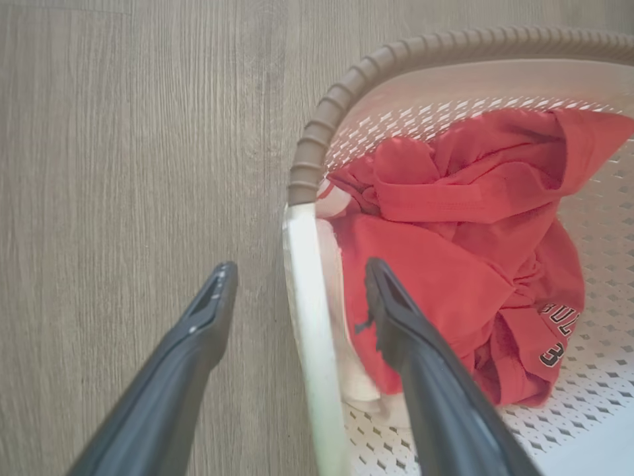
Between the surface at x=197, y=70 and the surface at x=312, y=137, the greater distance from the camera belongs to the surface at x=197, y=70.
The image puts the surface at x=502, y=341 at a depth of 25.3cm.
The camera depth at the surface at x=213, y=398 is 24.8cm.
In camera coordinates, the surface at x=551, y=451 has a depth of 19.7cm.
